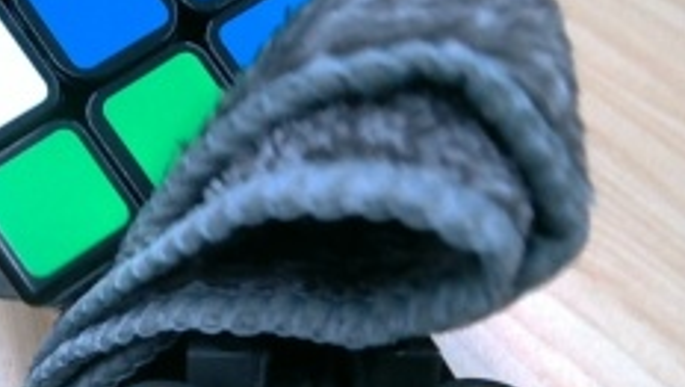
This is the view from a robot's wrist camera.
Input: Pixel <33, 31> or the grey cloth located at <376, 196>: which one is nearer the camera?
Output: The grey cloth located at <376, 196>.
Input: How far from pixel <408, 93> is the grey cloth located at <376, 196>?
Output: Around 0.5 inches.
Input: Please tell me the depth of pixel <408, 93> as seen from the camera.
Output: Around 2.5 inches.
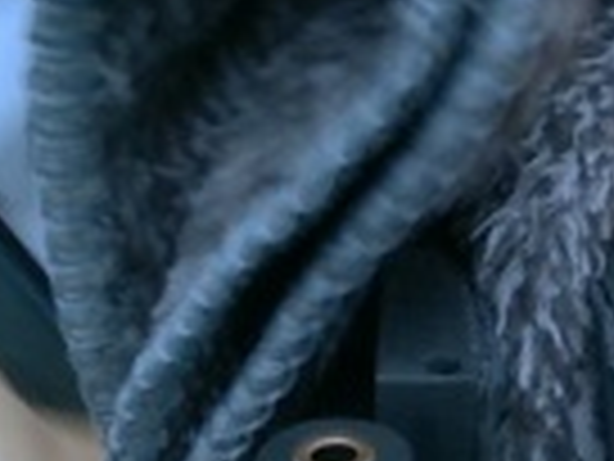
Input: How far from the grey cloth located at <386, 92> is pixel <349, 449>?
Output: Around 1.1 inches.
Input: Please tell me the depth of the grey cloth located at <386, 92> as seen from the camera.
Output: Around 3.2 inches.
